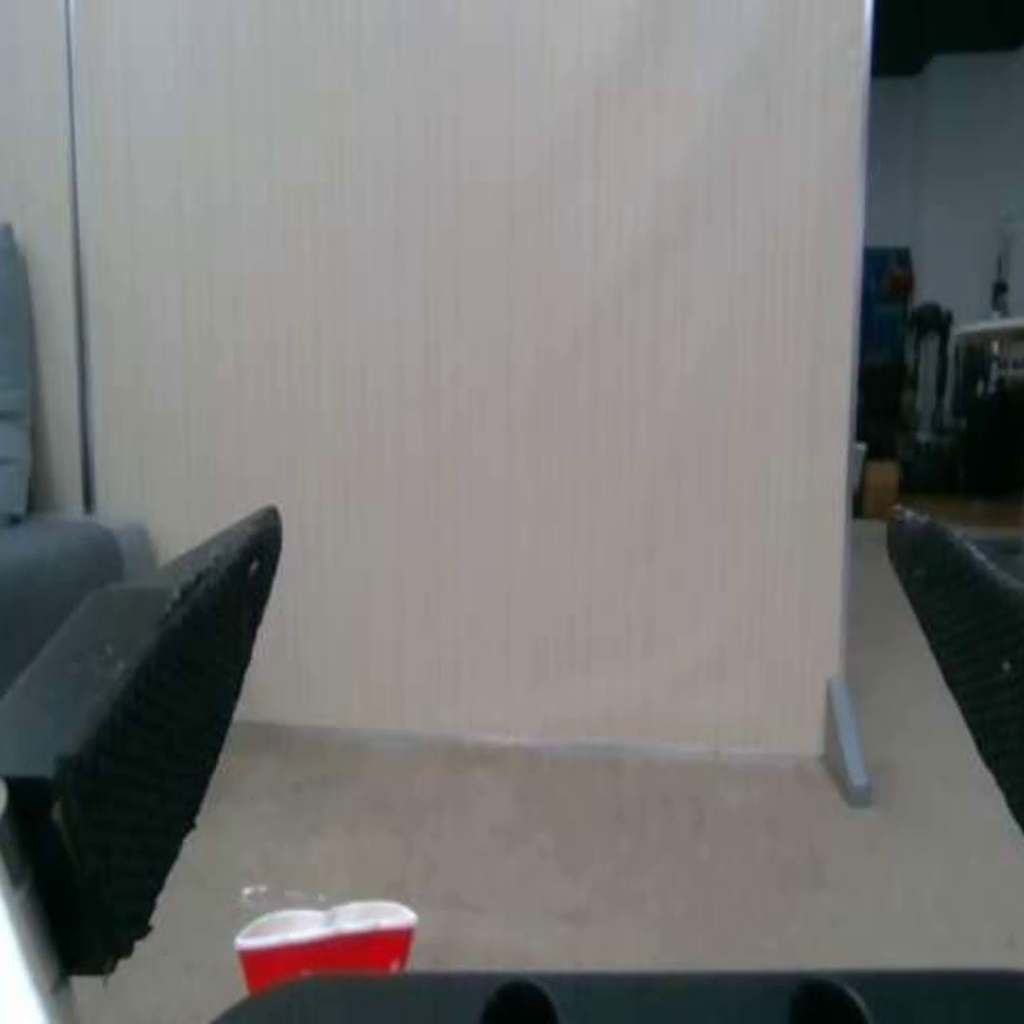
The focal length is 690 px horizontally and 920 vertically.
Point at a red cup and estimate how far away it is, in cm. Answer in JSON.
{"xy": [283, 947], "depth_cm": 56.0}
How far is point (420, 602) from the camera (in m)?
1.226
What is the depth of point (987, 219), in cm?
507.7
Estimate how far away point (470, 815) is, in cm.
102.3
